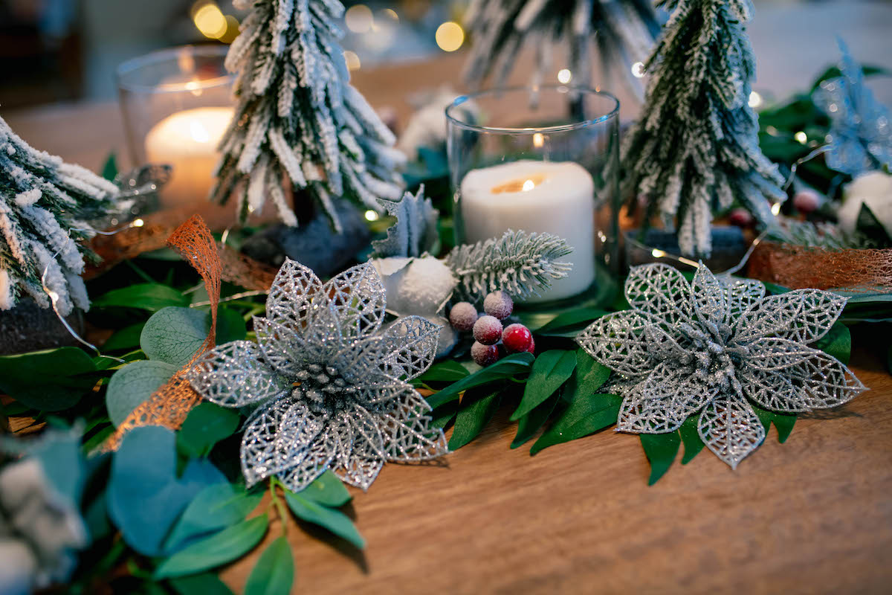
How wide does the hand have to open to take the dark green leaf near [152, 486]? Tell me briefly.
Somewhere near 0.052 meters.
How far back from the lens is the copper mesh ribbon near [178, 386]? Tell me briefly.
Its depth is about 0.481 meters.
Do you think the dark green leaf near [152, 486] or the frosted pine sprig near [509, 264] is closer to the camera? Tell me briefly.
It's the dark green leaf.
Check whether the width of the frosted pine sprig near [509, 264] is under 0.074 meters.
yes
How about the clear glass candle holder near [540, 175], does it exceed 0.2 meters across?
no
